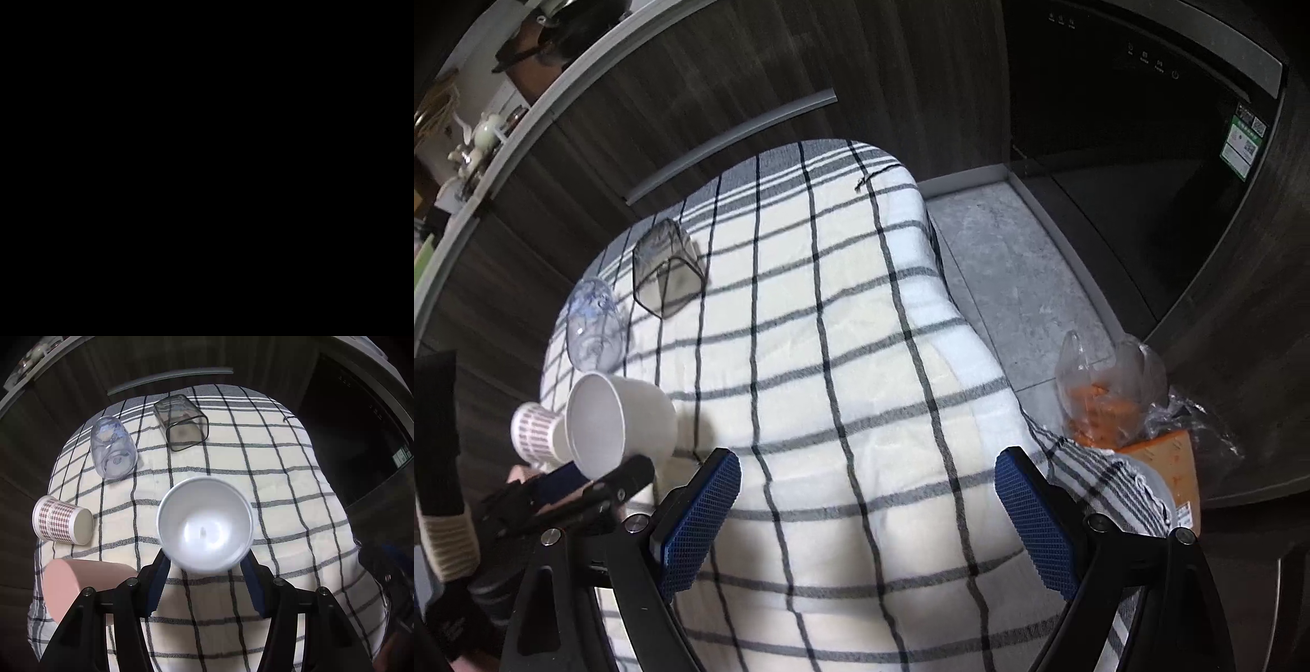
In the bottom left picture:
What's farther from the viewpoint: the smoky square tumbler at (181, 422) or the pink cup at (77, 587)?
(a) the smoky square tumbler
(b) the pink cup
Answer:
a
Would the white cup at (204, 525) go between two walls 30 millimeters apart?
(a) No
(b) Yes
Answer:
a
Which is the closer of the two, the checked cloth at (284, 517) or the white cup at (204, 525)?
(a) the white cup
(b) the checked cloth
Answer:
a
